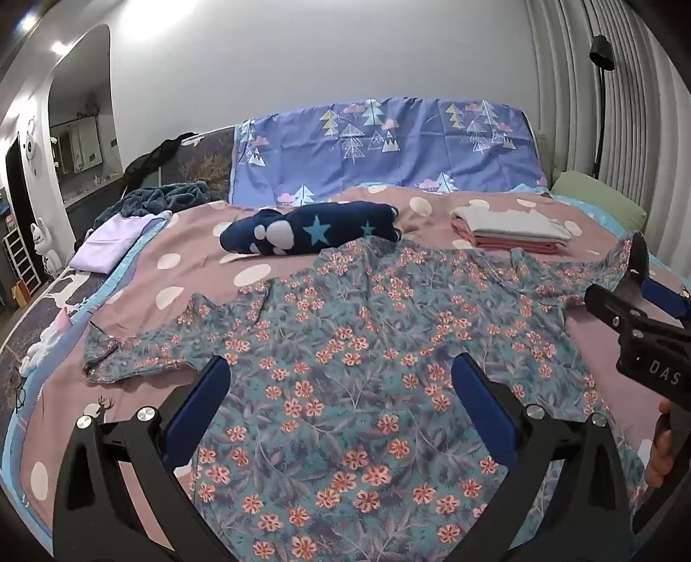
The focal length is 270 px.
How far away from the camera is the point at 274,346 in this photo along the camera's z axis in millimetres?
310

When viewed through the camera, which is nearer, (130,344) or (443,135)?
(130,344)

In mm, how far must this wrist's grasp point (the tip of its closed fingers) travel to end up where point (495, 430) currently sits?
82

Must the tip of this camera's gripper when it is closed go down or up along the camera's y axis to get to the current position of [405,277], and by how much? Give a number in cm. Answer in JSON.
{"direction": "up", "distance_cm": 4.3}

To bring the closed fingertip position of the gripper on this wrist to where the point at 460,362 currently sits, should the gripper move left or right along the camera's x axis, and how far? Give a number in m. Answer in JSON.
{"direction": "right", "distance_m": 0.053}

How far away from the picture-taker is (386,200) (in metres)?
0.755

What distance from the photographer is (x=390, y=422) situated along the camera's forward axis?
8.33 inches

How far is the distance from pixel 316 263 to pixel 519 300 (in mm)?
325

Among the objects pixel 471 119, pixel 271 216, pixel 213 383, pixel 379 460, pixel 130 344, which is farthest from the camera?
pixel 471 119

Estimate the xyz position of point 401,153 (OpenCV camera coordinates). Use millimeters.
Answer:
(256, -559, 1037)

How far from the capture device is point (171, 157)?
1.070 metres

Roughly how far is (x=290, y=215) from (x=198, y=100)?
125.5 cm

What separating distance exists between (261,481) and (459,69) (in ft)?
5.575

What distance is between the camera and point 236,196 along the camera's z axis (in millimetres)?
1017

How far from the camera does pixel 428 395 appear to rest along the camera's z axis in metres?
0.239

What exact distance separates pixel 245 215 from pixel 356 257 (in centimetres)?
54.7

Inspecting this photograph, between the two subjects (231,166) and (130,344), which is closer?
(130,344)

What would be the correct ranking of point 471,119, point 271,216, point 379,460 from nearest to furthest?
1. point 379,460
2. point 271,216
3. point 471,119

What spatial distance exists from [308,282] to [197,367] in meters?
0.209

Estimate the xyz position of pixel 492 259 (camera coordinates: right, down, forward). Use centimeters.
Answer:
(25.5, -4.1, 40.1)

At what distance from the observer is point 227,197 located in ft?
3.550

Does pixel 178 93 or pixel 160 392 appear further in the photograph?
pixel 178 93

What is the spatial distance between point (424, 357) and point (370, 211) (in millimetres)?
290

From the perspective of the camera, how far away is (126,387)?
0.269 metres

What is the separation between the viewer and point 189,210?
29.03 inches

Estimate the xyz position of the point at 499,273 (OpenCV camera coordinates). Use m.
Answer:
(0.250, -0.015, 0.372)

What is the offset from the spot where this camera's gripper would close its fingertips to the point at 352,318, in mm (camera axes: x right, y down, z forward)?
(13, 11, 216)
